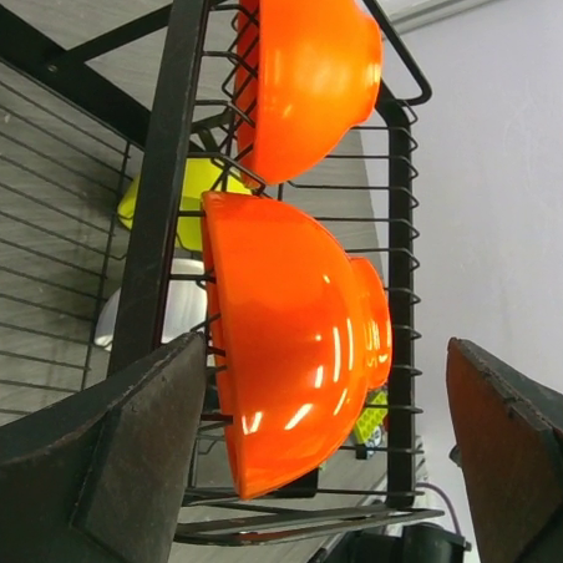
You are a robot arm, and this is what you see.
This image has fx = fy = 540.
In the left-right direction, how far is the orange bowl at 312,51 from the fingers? 0.2 inches left
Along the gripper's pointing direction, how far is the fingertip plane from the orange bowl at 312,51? 4.5 inches
